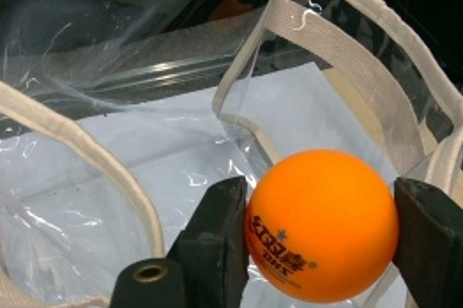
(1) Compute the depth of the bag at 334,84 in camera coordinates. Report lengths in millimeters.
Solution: Roughly 461 millimeters.
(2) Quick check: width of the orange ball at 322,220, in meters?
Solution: Roughly 0.032 meters.
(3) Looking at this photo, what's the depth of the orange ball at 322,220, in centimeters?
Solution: Roughly 7.3 centimeters.
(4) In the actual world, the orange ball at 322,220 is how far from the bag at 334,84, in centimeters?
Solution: Roughly 41.2 centimeters.
